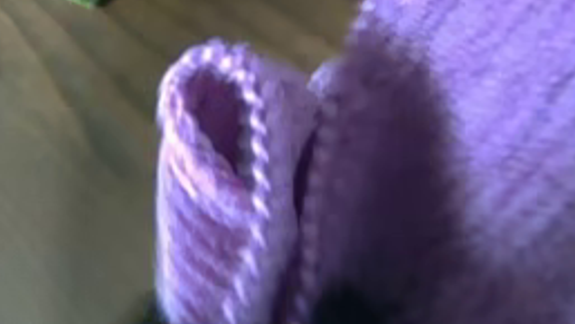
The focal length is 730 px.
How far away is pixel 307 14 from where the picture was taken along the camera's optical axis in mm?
193

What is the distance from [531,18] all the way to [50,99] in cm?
17.1

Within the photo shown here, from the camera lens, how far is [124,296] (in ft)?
0.668

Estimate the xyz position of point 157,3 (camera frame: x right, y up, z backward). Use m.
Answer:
(-0.041, 0.050, -0.225)

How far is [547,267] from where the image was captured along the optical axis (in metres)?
0.122

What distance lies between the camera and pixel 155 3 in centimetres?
22.6

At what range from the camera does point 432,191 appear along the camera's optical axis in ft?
0.396

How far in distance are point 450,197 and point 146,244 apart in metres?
0.107

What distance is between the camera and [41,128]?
0.240 metres

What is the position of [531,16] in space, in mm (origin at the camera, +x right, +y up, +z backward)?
(41, 24, -121)

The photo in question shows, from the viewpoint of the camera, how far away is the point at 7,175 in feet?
0.800

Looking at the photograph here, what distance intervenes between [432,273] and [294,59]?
87mm

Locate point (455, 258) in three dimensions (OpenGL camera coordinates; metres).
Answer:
(0.027, -0.015, -0.120)

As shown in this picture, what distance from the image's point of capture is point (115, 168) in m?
0.217

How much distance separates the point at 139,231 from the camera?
206mm
